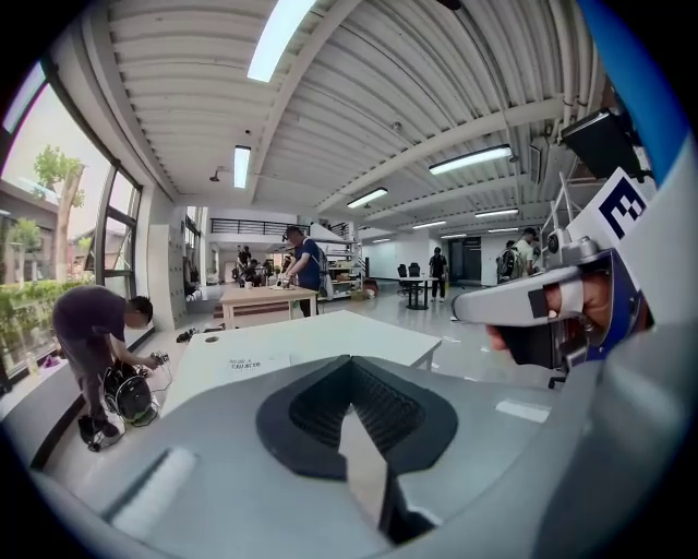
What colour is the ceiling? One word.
White
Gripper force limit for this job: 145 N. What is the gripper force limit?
The gripper force limit is 145 N.
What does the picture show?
It is a wide fisheye view of a large indoor workspace with tables and several people, seen from a gripper-mounted camera.
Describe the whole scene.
A bright, open workspace has a ribbed ceiling with long lights and large windows on the left. One person bends over a dark bag near the windows, another stands at a table, and more people are further back. A hand holds a gripper-like device on the right, and part of another device fills the foreground.
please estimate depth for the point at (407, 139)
That's 1.89 metres.
